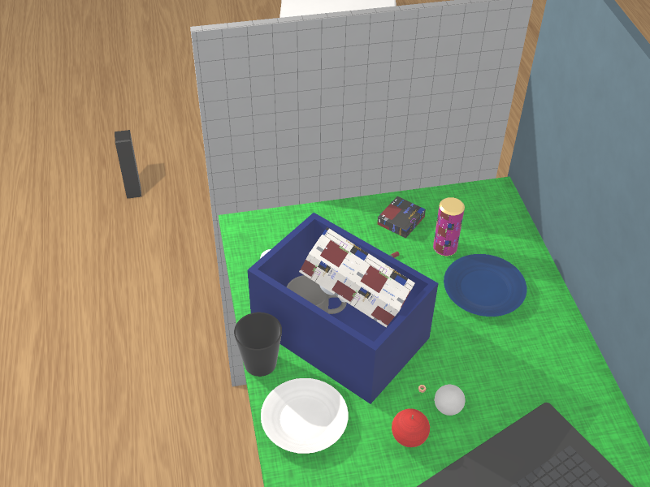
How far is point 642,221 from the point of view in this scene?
150.5 centimetres

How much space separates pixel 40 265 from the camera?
301.0 cm

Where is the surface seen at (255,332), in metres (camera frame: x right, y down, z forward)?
(-0.135, 0.173, 1.691)

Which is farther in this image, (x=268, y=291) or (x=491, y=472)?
(x=268, y=291)

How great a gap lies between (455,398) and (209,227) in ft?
5.635

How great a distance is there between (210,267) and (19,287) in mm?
642

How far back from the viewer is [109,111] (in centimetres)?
359.6

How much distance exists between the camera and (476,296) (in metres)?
1.825

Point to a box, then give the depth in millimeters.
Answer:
(357, 277), 1586 millimeters

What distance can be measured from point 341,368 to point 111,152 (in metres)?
2.068

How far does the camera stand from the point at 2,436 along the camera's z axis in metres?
2.549

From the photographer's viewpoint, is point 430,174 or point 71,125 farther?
point 71,125

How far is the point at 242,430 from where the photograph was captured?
2572mm

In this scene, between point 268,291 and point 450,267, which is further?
point 450,267

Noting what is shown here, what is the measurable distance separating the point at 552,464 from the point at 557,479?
0.029 metres

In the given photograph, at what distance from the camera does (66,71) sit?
148.90 inches

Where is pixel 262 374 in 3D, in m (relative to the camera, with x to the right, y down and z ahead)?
(-0.122, 0.253, 1.680)

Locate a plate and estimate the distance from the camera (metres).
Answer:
[304, 415], 1.621 metres

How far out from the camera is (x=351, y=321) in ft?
5.834
